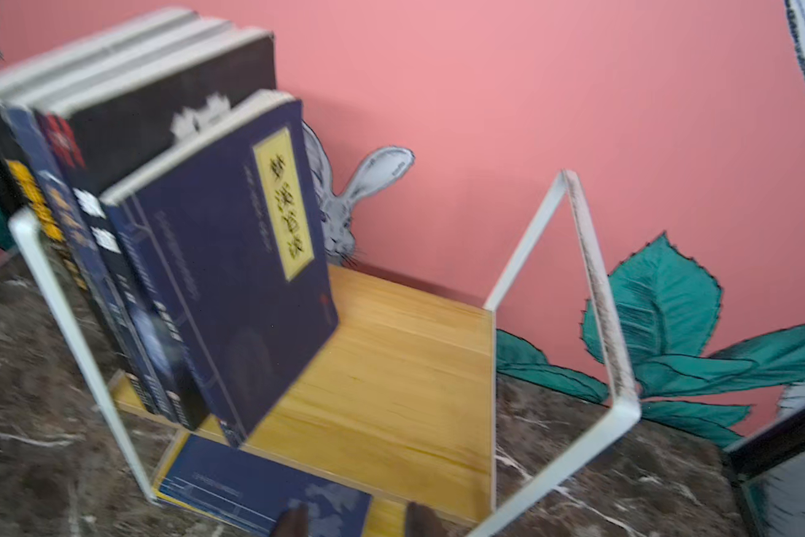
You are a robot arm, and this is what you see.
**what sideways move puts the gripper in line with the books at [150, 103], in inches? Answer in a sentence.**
The sideways correction needed to align the end effector with the books at [150, 103] is 3.5 inches to the left.

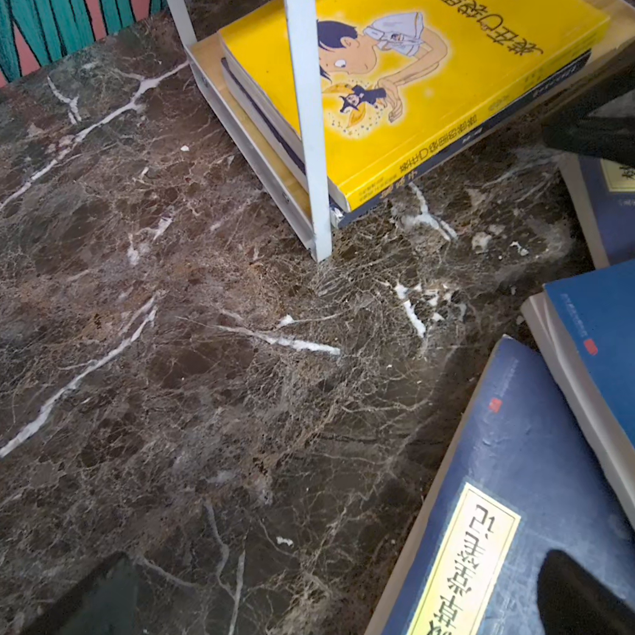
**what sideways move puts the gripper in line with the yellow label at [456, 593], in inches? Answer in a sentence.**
The sideways correction needed to align the end effector with the yellow label at [456, 593] is 2.3 inches to the right.

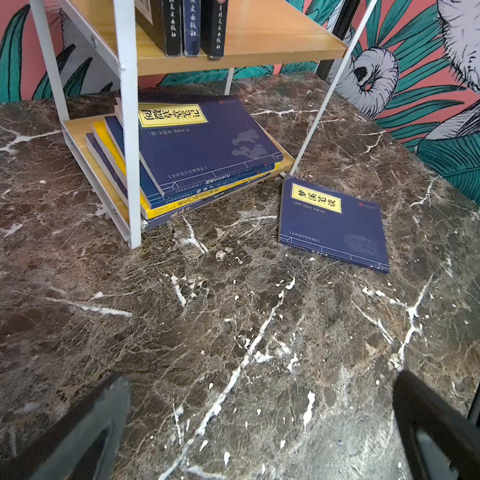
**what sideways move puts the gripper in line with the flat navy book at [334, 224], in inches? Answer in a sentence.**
The sideways correction needed to align the end effector with the flat navy book at [334, 224] is 5.1 inches to the right.

